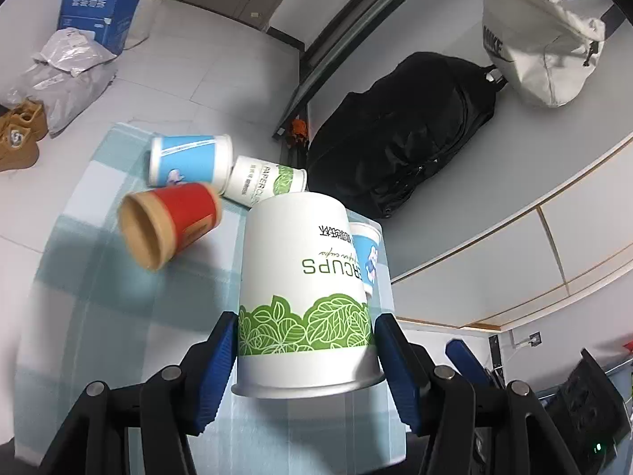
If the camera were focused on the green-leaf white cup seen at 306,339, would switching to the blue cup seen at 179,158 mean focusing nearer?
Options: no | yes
no
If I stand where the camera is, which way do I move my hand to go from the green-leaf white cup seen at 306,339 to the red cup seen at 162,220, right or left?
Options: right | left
left
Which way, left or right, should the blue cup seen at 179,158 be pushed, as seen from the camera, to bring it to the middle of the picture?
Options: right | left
right
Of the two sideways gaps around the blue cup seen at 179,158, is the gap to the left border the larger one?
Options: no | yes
no
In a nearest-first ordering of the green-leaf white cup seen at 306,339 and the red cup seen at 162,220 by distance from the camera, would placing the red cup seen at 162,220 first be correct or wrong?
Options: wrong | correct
wrong
